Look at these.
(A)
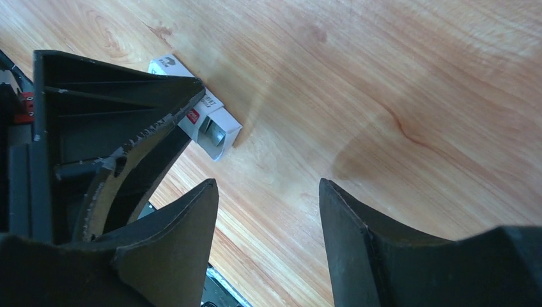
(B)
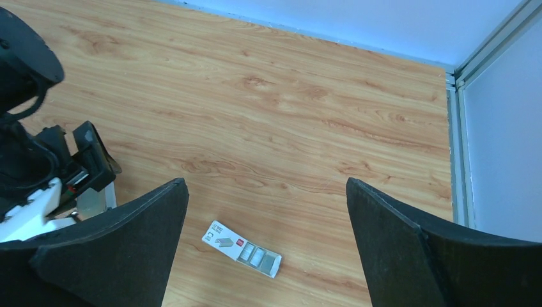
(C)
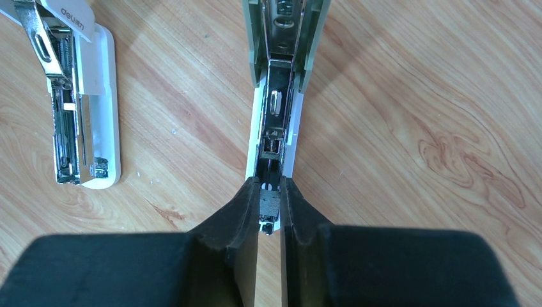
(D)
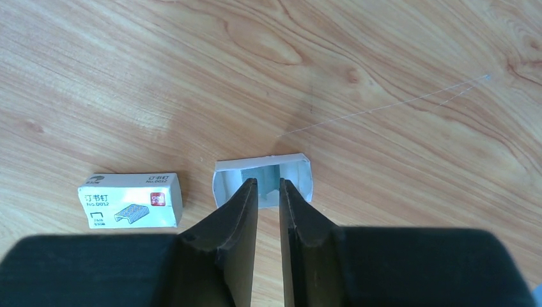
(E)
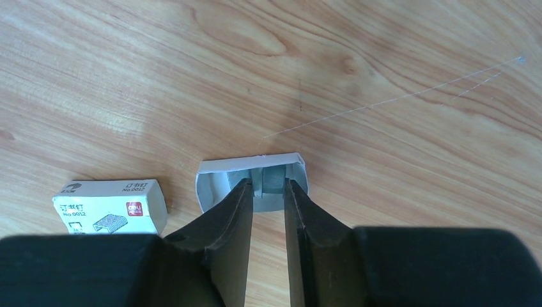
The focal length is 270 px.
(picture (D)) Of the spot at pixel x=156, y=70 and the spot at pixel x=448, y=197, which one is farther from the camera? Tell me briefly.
The spot at pixel x=448, y=197 is deeper.

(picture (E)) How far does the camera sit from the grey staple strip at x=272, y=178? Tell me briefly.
0.156 meters.

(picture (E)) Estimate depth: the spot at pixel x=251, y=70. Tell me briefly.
0.132 meters.

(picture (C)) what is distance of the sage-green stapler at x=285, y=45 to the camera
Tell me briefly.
That's 0.119 meters.

